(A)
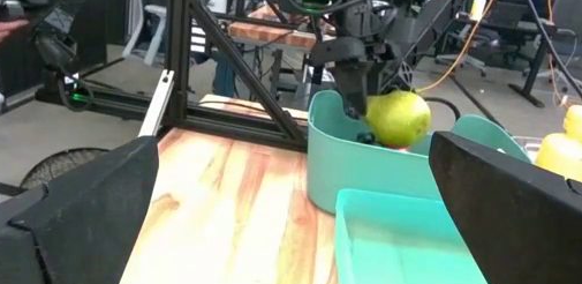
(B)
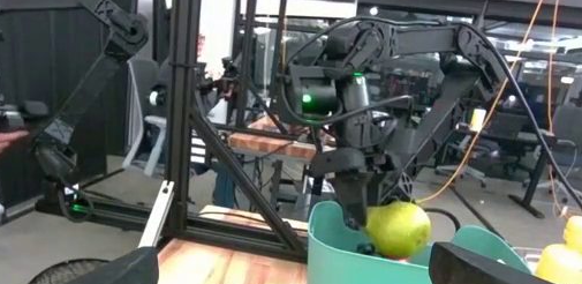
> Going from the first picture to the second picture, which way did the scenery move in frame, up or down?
down
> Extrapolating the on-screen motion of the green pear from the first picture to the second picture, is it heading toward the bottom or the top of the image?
the bottom
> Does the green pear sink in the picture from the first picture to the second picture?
yes
